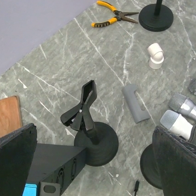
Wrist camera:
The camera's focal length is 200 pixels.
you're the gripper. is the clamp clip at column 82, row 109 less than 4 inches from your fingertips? No.
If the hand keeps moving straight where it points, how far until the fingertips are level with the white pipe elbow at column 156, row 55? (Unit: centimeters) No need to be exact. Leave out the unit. 36
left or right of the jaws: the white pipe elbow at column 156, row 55 right
